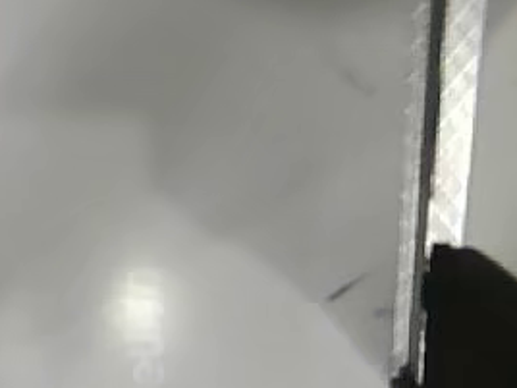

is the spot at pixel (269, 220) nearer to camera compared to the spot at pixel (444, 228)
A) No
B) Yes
B)
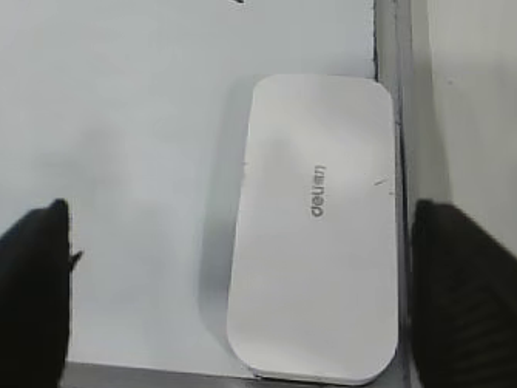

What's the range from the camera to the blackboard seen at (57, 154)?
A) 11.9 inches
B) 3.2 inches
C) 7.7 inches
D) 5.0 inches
A)
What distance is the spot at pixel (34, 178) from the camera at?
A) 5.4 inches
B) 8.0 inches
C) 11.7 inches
C)
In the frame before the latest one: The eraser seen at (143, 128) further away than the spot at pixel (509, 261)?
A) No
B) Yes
A)
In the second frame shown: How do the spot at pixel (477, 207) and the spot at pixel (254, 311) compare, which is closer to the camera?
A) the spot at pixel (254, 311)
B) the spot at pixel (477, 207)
A)
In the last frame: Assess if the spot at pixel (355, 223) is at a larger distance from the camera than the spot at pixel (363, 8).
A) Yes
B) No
B)
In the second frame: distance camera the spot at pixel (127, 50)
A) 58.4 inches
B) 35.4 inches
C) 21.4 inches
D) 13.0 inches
D)
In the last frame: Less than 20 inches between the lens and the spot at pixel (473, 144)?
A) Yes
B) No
A)
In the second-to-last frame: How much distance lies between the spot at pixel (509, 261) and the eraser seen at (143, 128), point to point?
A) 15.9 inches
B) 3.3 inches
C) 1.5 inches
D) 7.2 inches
B)
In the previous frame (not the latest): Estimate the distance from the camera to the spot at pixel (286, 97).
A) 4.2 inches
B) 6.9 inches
A)
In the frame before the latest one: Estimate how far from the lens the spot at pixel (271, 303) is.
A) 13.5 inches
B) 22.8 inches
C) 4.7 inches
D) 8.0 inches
C)
